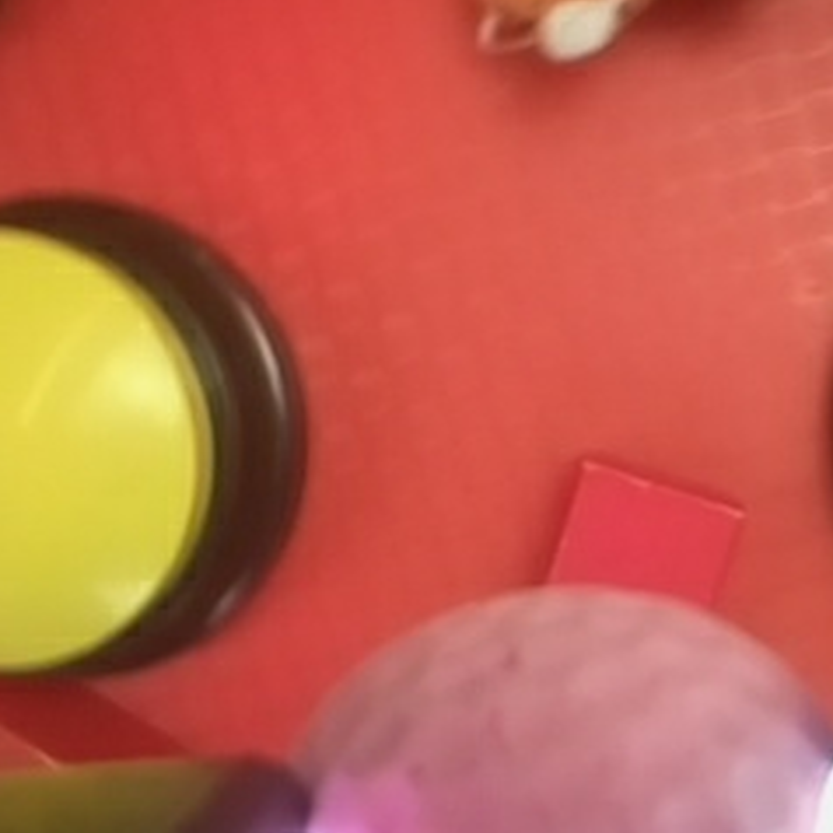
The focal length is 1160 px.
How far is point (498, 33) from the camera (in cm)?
19.3
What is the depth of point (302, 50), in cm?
19.9
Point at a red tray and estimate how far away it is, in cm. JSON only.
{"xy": [523, 264], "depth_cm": 20.0}
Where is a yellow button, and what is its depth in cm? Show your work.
Position in the image: (1, 414)
Edges: (5, 229), (5, 670)
Size in pixels = 670 - 229 = 441 px
Physical size ≈ 7.0 cm
Distance from the camera = focal length * physical size / size in pixels = 1160 * 7.0 / 441 = 18.4 cm
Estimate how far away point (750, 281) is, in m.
0.198
